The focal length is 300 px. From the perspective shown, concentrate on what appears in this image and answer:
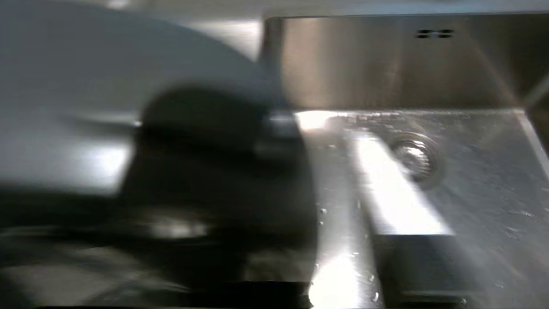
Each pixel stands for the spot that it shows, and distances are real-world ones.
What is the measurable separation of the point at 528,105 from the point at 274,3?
0.493 m

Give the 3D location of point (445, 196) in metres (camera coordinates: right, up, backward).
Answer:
(0.288, -0.071, -0.487)

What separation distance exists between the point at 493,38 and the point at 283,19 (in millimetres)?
305

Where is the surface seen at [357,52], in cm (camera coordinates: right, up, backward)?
(12.7, 15.6, -44.8)

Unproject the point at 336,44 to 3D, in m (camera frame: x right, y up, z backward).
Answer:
(0.091, 0.163, -0.435)

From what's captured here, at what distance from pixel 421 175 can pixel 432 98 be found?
0.146 meters

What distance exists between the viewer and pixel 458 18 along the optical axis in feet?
1.292

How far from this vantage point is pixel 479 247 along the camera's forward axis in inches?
17.50

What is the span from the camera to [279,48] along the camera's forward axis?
431 mm

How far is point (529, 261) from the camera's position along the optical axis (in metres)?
0.430

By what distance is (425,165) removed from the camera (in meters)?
0.519

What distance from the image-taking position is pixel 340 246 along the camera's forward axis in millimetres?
449

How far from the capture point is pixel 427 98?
53.5cm

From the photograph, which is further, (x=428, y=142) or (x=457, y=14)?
(x=428, y=142)

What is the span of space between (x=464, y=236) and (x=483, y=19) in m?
0.321

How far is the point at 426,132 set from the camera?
1.799 feet

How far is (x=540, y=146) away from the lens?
514 millimetres

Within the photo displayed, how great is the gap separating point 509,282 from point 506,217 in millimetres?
100

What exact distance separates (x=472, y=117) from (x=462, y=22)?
225 millimetres
